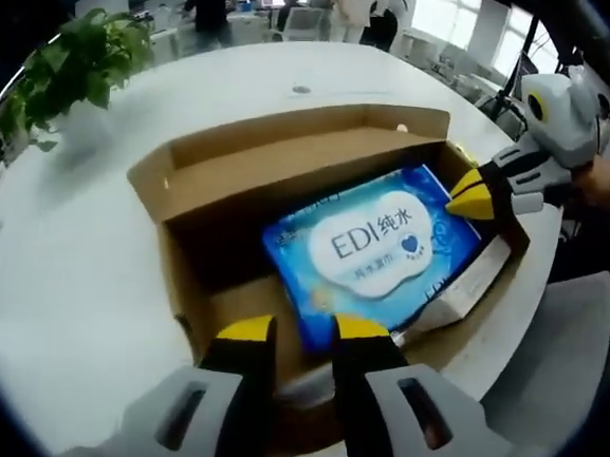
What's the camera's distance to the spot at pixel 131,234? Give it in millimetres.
Approximately 206 millimetres.
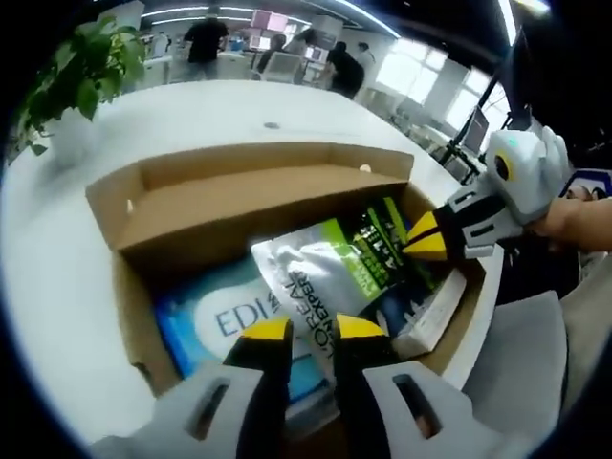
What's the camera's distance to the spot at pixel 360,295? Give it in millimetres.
Approximately 148 millimetres.
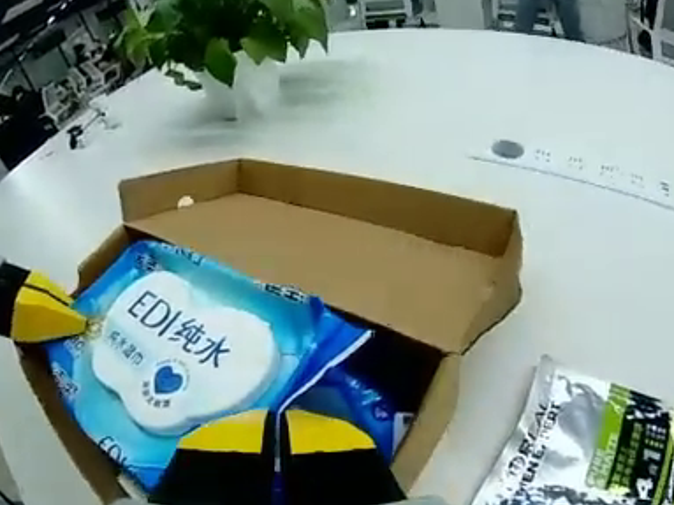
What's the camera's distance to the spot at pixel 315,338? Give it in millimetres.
Approximately 148 millimetres.
